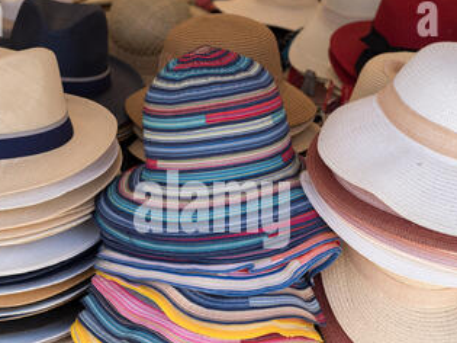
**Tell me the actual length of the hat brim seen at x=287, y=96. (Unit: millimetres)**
307mm.

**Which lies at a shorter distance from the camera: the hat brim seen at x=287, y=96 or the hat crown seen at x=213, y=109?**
The hat crown.

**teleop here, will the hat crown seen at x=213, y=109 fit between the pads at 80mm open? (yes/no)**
No.

